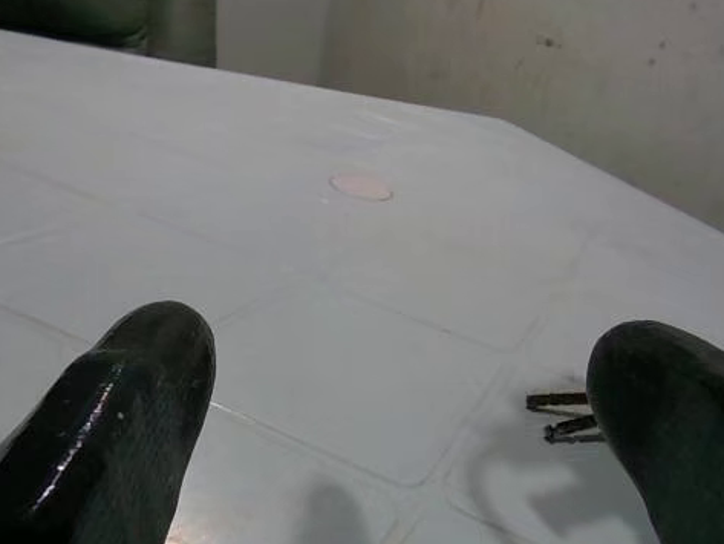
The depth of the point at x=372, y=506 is 198 millimetres.
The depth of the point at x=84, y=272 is 284 millimetres.
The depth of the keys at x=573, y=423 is 253 millimetres.
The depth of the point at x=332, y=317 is 297 millimetres.
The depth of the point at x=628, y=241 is 517 millimetres.
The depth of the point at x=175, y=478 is 83 millimetres.
